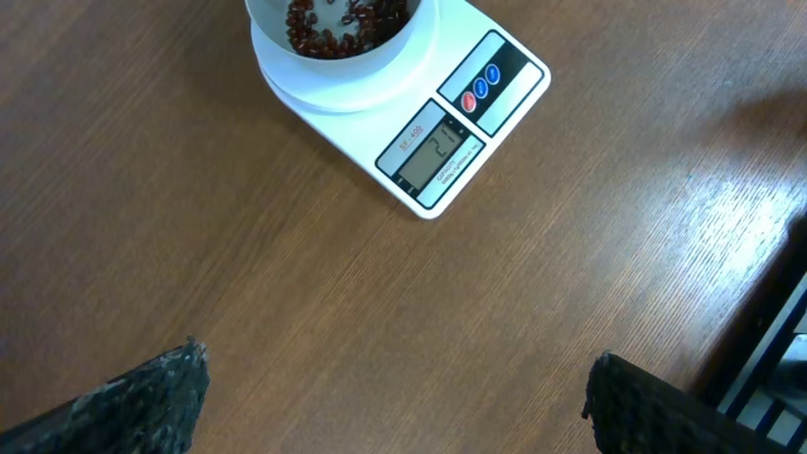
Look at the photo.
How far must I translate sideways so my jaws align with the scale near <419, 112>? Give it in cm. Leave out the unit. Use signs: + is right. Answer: +1.1
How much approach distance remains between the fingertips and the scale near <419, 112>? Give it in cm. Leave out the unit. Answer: 24.7
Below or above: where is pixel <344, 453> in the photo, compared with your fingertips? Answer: below
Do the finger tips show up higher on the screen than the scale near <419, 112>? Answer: no
